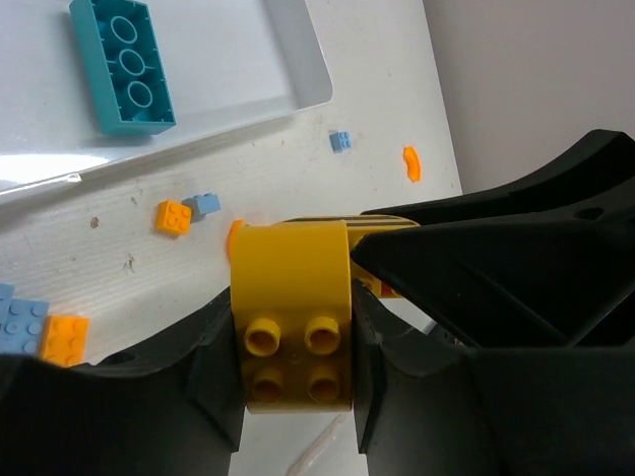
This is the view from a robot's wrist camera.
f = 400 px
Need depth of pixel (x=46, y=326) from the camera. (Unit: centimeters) About 17.4 centimeters
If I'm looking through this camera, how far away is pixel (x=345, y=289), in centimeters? About 10.6 centimeters
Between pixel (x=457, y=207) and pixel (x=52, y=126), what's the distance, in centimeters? About 19.1 centimeters
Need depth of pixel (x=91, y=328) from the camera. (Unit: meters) About 0.193 meters
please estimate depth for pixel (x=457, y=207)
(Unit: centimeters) About 17.2 centimeters
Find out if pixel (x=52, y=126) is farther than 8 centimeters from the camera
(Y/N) Y
